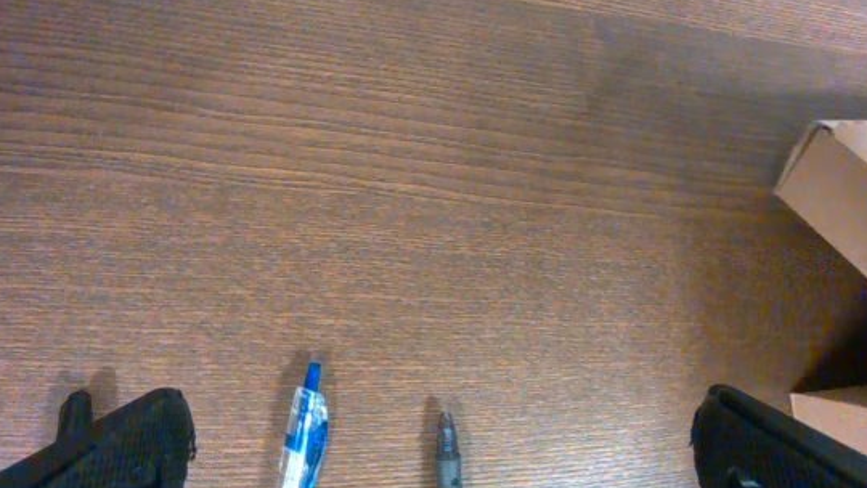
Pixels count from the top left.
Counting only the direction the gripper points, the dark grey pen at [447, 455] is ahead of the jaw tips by 8.3 centimetres.
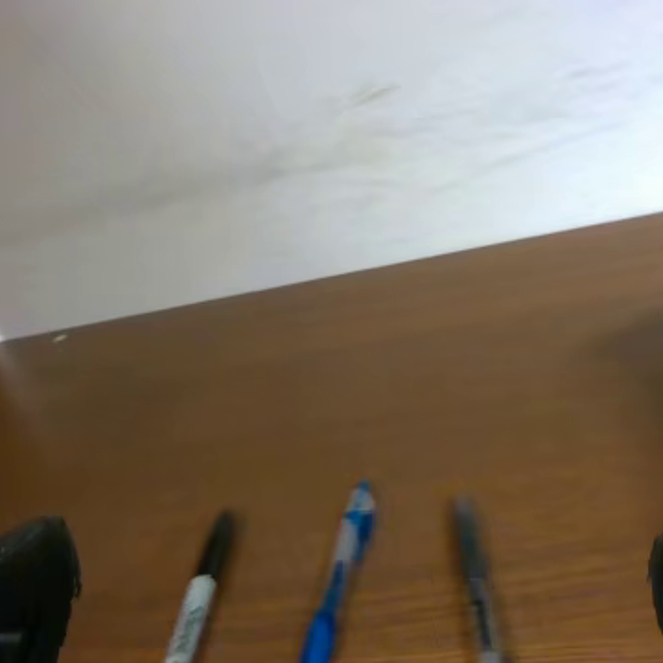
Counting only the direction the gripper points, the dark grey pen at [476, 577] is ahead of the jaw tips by 13.2 centimetres.
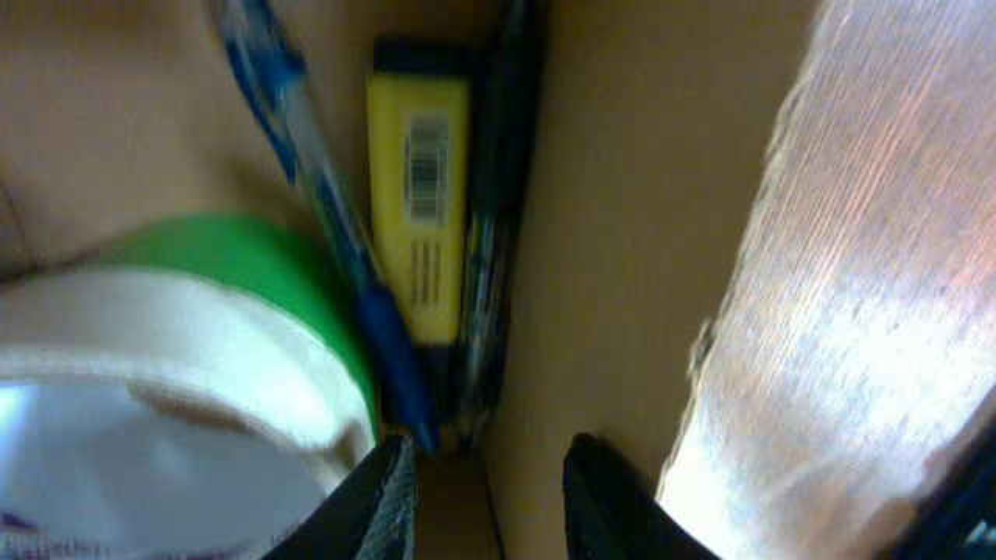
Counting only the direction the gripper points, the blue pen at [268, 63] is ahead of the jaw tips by 6.2 centimetres.
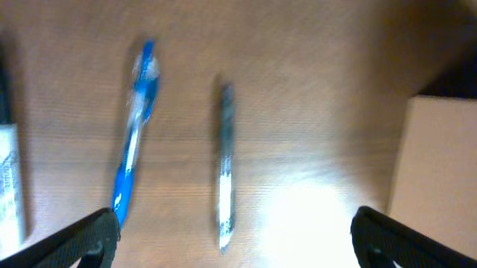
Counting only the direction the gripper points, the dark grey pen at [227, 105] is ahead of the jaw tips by 10.2 centimetres.
